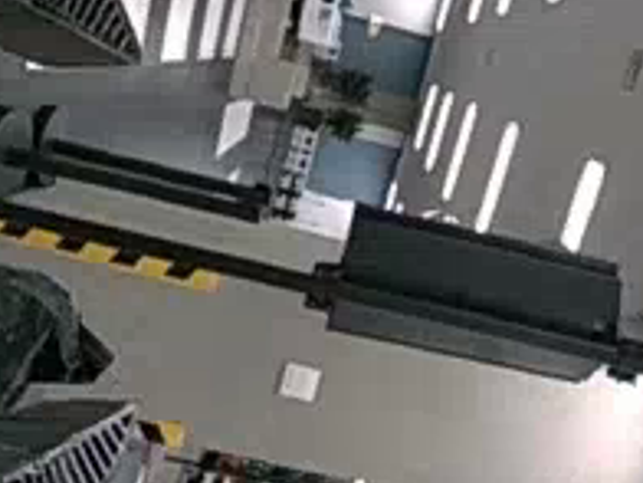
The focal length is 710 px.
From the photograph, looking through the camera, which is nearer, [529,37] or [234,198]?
[234,198]

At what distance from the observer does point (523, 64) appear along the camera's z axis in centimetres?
633.1

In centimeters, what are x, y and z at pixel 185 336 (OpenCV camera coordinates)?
(-45.1, 32.0, 244.6)

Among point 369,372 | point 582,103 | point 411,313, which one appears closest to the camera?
point 411,313

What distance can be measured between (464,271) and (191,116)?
357.5cm

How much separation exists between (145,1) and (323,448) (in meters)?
2.212

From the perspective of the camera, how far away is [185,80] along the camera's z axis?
14.776ft

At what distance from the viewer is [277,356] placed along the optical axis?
8.024 feet

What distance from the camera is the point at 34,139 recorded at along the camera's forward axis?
2552mm

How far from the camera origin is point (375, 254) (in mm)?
1695

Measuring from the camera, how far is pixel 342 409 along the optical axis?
2.470 meters

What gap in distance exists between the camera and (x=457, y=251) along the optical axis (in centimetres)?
171.1

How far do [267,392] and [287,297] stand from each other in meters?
0.350

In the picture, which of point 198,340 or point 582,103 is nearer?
point 198,340

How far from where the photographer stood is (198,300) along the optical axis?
2.413m

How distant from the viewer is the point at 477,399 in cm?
243.5

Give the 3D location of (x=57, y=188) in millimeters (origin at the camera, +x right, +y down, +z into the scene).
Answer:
(-918, -185, 2576)

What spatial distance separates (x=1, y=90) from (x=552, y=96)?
415.1cm

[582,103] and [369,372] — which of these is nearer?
[369,372]

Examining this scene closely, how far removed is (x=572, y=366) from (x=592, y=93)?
325.0 cm

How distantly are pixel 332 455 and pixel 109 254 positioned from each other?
1.020 m

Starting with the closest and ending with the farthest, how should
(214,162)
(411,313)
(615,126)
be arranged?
(411,313) < (615,126) < (214,162)

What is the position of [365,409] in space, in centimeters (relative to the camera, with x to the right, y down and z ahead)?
(15.8, 58.0, 246.4)
